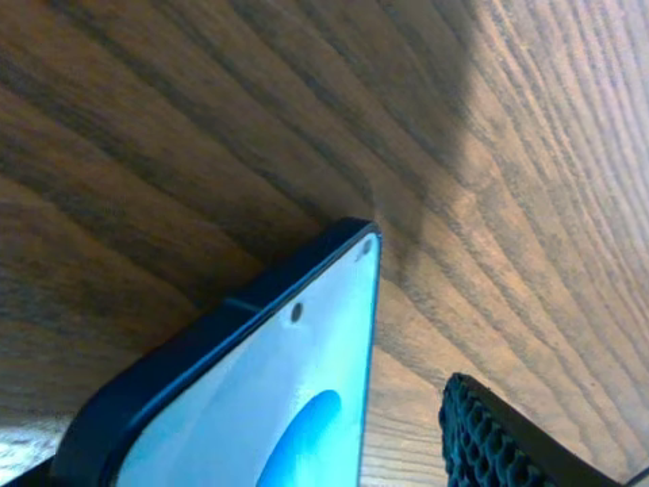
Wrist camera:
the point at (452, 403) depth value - 94 millimetres
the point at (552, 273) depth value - 168 millimetres
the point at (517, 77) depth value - 118 millimetres
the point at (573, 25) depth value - 122 millimetres
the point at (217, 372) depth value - 63 millimetres
